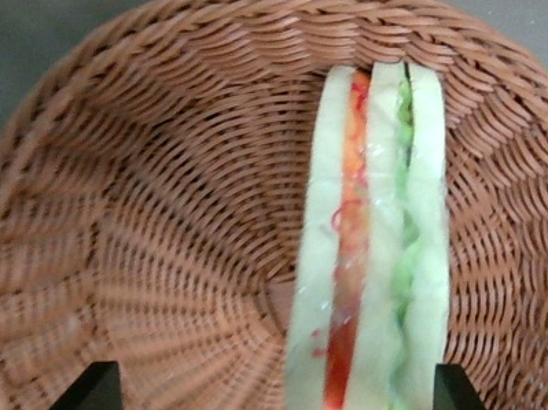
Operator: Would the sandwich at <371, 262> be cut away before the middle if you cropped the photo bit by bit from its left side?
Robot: no
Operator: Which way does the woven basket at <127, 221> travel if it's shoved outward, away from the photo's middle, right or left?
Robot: left
